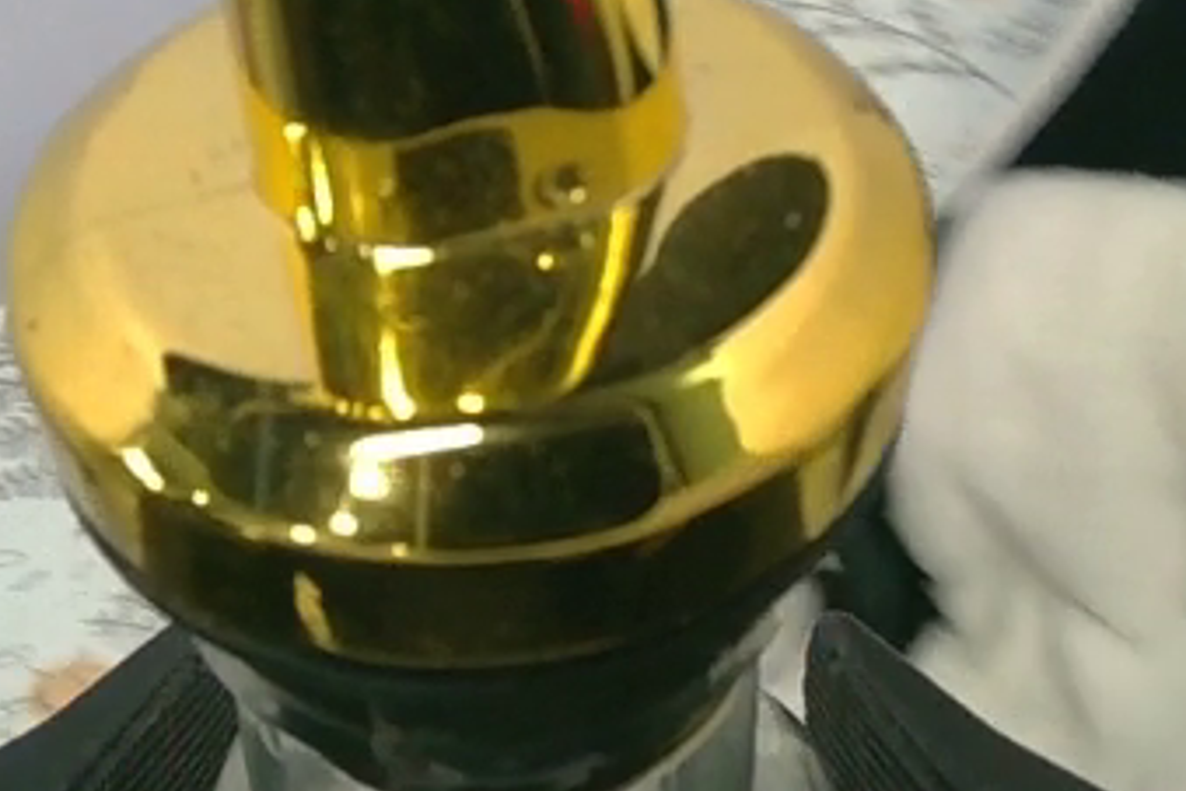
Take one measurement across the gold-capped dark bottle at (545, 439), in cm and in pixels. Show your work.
Real size ≈ 3.9 cm
Edges: (58, 458), (894, 426)
Apparent size = sqrt((894 - 58)^2 + (458 - 426)^2) = 837 px
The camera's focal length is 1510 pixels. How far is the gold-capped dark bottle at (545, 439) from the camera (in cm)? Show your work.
Depth = focal length * real size / apparent size = 1510 * 3.9 / 837 = 7.0 cm
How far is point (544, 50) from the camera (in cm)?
6.2
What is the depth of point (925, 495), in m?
0.309
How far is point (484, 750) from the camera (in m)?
0.073
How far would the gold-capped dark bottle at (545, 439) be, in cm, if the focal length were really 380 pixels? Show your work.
Depth = focal length * real size / apparent size = 380 * 3.9 / 837 = 1.8 cm
